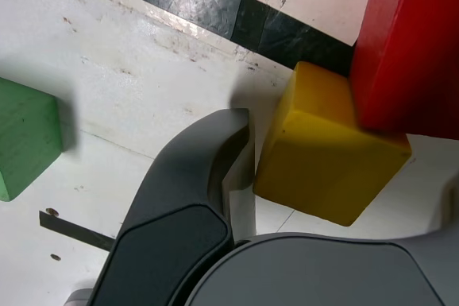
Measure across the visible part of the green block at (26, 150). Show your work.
Actual size ≈ 5.0 cm
Opposite edges: (26, 87), (26, 187)
Apparent size = 187 - 87 = 100 px
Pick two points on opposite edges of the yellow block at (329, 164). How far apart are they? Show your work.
Actual size ≈ 4.2 cm
Opposite edges: (309, 214), (353, 108)
Apparent size = sqrt((353 - 309)^2 + (214 - 108)^2) = 115 px
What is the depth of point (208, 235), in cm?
6.9
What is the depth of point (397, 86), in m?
0.083
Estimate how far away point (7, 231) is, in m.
0.247
